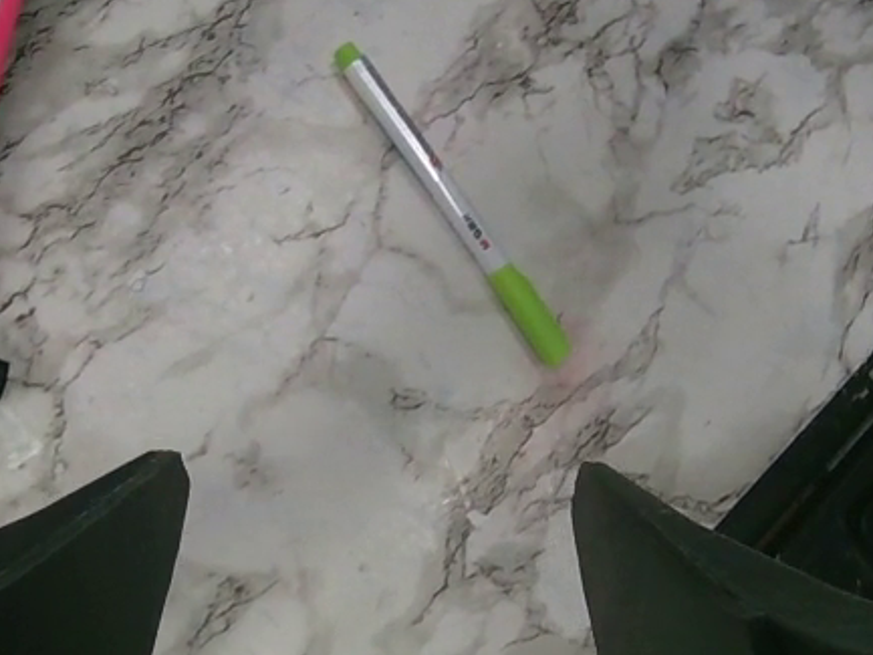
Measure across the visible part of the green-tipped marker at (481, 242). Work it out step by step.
Real span ≈ 14.2 cm
Edge pixels: (344, 45), (562, 359)
Span in the image = √((562 − 344)² + (359 − 45)²) = 382 px
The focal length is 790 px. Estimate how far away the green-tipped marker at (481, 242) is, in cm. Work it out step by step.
Distance = focal length × real span ÷ span in the image = 790 × 14.2 ÷ 382 = 29.4 cm
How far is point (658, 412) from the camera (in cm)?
32.0
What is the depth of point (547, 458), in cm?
30.4
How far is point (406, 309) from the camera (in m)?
0.295
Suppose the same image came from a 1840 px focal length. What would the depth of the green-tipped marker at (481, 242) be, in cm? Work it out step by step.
Distance = focal length × real span ÷ span in the image = 1840 × 14.2 ÷ 382 = 68.4 cm
